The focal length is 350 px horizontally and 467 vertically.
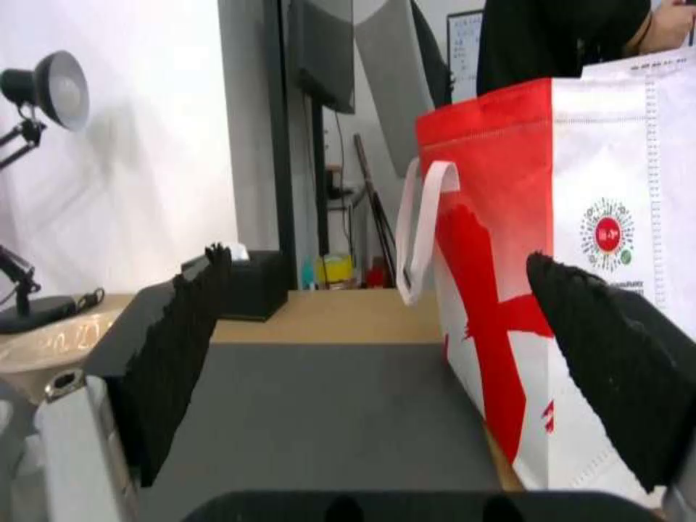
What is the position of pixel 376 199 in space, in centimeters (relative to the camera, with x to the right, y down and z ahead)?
(23.3, -40.2, 294.5)

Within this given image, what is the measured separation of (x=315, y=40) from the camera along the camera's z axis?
88.0 centimetres

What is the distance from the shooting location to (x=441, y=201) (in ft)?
1.211

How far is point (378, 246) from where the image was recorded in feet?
10.306

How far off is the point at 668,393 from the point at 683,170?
12.12 inches

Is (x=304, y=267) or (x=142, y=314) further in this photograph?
(x=304, y=267)

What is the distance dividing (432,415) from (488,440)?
2.88 inches

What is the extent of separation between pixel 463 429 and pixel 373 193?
2.551m

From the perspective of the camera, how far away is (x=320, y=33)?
94.8cm

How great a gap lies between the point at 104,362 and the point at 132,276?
108.0 cm

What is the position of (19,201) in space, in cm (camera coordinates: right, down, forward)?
(-96.0, -13.5, 101.3)

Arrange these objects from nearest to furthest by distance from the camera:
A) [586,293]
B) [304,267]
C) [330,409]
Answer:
[586,293] → [330,409] → [304,267]

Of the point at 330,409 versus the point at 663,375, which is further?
the point at 330,409

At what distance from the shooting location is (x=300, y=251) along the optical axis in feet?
3.927

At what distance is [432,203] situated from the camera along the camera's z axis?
13.64 inches

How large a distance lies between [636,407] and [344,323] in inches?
25.27

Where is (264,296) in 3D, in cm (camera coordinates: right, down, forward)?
(-17.8, 5.3, 74.9)

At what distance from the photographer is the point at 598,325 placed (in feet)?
0.313

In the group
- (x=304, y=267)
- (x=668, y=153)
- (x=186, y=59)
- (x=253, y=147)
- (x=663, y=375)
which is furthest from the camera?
(x=304, y=267)

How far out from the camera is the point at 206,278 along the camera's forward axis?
10.4cm

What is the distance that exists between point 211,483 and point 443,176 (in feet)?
1.157

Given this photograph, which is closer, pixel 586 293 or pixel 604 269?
pixel 586 293

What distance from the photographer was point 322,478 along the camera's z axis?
0.388 metres
